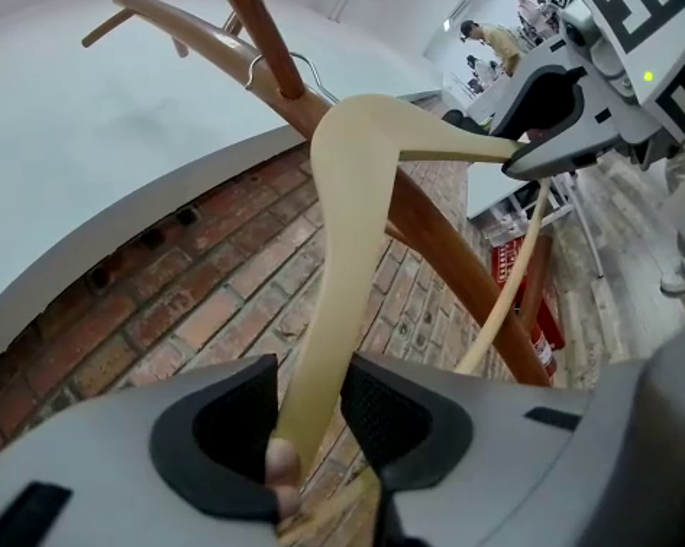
Of the spot at x=435, y=319 and the spot at x=233, y=245, nearest the camera position is the spot at x=233, y=245.
The distance from the hook at x=286, y=74 to the spot at x=255, y=346 is 36.3 cm.
From where the picture was taken, the hook at x=286, y=74 is about 10.5 cm away.
The spot at x=427, y=291 lies at roughly 64.4 cm from the camera.
The photo places the spot at x=484, y=293 at a depth of 16.0 cm.
The spot at x=151, y=116 appears at a camera distance of 20.5 cm.
